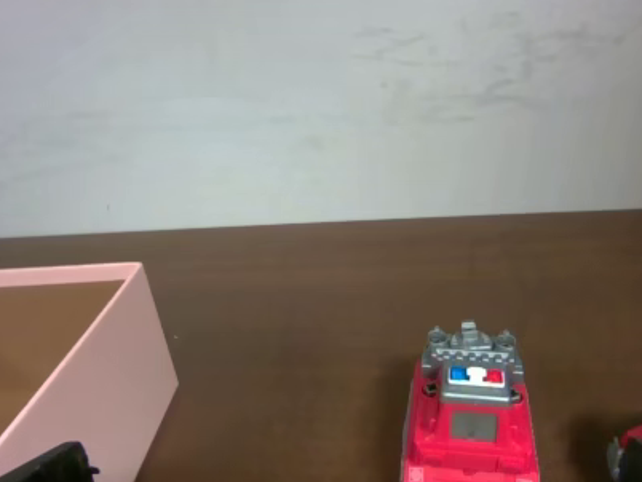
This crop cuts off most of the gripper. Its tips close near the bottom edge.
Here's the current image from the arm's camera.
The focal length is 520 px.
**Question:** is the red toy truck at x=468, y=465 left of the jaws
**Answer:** No

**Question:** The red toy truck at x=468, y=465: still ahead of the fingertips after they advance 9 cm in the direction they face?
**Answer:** Yes

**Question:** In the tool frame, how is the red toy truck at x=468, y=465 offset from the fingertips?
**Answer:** 6.1 cm to the right, 11.6 cm down, 12.1 cm forward

